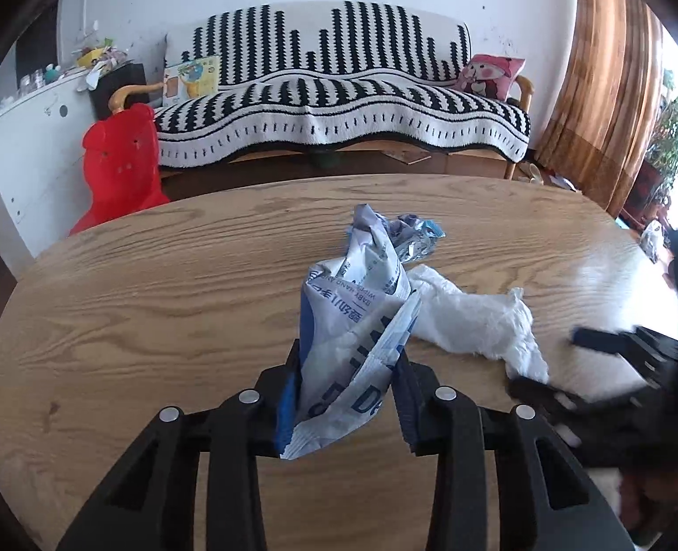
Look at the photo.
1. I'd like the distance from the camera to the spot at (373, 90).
72.0 cm
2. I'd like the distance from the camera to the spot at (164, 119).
64.6 cm
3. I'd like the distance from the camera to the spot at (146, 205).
61.7 cm
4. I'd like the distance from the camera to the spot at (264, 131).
72.1 cm
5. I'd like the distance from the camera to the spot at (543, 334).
17.5 cm
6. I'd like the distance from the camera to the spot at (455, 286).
19.1 cm
